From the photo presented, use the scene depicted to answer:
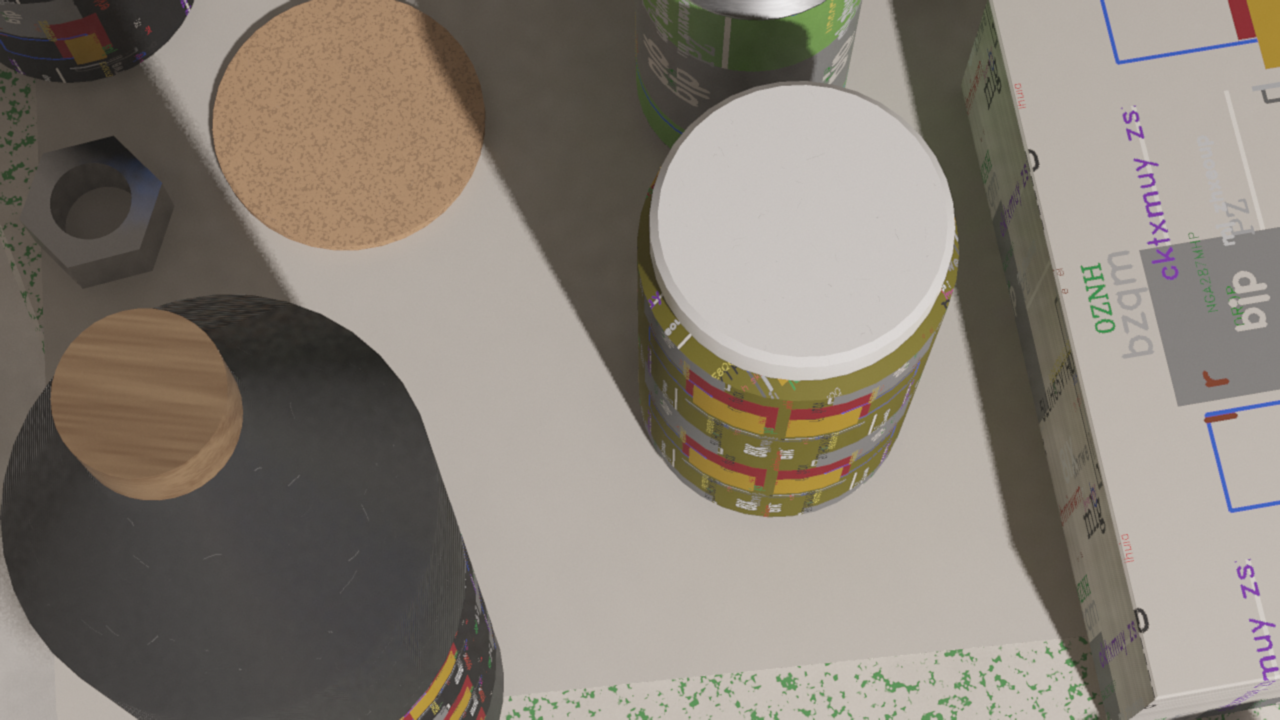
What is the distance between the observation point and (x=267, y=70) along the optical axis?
75.4 cm

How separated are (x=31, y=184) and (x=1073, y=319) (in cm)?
32.7

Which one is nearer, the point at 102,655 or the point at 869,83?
the point at 102,655

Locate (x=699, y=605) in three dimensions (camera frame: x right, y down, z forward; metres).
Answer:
(0.018, 0.073, 0.707)

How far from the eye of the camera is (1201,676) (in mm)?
635

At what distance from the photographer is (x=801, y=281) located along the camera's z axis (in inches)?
22.68

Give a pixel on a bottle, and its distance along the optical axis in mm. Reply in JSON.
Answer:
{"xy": [244, 525], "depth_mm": 431}

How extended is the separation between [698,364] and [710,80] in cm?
11.9

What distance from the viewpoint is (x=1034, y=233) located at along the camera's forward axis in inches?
26.97

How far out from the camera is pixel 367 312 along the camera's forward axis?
0.734 metres

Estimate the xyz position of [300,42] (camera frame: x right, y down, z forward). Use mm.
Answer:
(-108, -101, 756)

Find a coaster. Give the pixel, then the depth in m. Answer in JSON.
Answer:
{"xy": [349, 123], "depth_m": 0.748}

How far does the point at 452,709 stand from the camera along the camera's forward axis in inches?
23.31

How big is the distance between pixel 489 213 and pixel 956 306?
148 mm

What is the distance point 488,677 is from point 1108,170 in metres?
0.226

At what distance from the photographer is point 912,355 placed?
59.1 centimetres

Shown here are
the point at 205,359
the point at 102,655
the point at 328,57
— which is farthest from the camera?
the point at 328,57

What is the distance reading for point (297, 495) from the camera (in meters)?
0.438

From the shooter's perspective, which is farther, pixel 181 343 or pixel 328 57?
pixel 328 57
